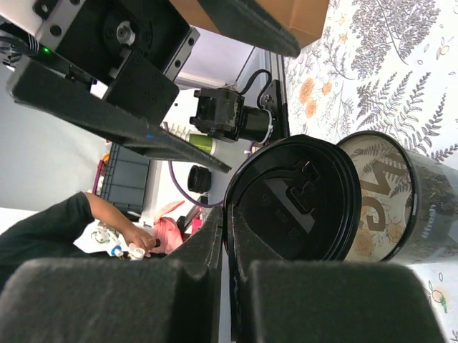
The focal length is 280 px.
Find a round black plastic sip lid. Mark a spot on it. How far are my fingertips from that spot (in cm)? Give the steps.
Where the fingertips would meet: at (226, 210), depth ≈ 14.9 cm
Round black plastic sip lid: at (295, 192), depth ≈ 16.4 cm
Ahead = object depth - fingertip depth = 16.4 - 14.9 = 1.5 cm
Right of the fingertips ≈ 4.0 cm
Down from the fingertips ≈ -0.9 cm
Distance = √(ahead² + right² + down²) = √(1.5² + 4.0² + (-0.9)²) = 4.4 cm
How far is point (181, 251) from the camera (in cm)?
8.6
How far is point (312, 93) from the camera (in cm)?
42.2
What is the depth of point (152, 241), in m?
1.022
